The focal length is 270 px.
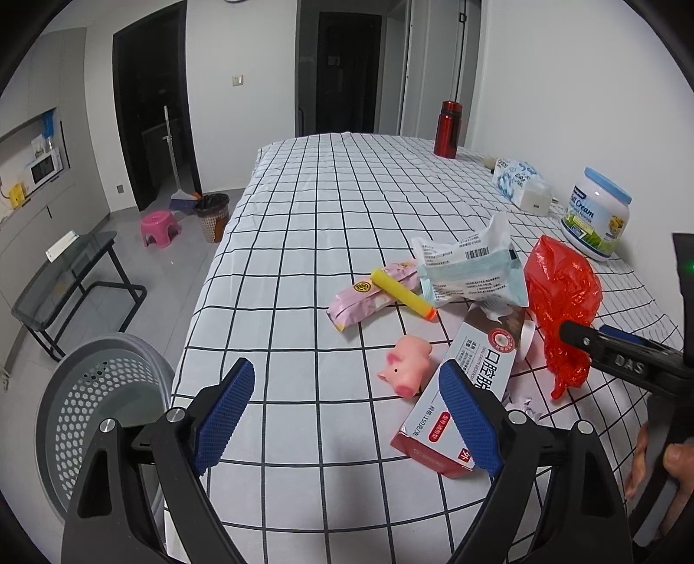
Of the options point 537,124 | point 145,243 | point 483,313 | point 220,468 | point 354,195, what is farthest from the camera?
point 145,243

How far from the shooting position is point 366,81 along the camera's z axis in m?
2.69

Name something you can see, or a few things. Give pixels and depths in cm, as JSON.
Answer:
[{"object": "black grid", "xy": [330, 226], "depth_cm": 35.7}, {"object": "torn pale-blue wipes packet", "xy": [469, 269], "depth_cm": 19.7}, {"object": "blue-patterned tissue pack", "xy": [518, 178], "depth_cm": 45.1}, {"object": "red metal bottle", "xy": [448, 128], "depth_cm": 65.3}, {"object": "pink rubber pig toy", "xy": [406, 365], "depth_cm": 17.3}, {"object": "long white-and-red toothpaste carton", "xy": [437, 409], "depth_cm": 14.3}]

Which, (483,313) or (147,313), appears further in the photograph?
(147,313)

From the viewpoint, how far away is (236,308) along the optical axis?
241 mm

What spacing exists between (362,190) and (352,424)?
0.40 meters

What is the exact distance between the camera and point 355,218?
1.229 ft

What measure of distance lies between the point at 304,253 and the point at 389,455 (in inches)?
9.14

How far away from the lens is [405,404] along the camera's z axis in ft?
0.60

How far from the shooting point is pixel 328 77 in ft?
8.39

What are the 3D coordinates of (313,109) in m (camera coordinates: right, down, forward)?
(-0.432, -2.230, 2.720)

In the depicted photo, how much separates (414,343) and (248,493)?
0.16 metres

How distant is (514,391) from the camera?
0.18 m

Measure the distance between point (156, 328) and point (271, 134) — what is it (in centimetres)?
167.9

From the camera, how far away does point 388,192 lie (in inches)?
17.90

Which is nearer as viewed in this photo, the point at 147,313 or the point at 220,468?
the point at 220,468

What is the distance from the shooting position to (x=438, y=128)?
677mm

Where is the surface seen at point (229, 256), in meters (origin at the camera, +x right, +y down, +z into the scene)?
(-0.143, -0.040, 0.297)
